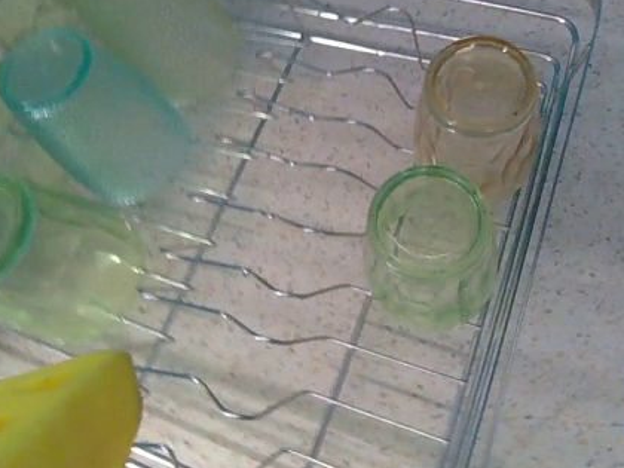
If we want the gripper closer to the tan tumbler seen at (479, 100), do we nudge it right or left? Right
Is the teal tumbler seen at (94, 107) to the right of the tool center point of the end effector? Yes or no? No
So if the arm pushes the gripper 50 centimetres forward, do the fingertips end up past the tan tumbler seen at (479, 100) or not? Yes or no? Yes
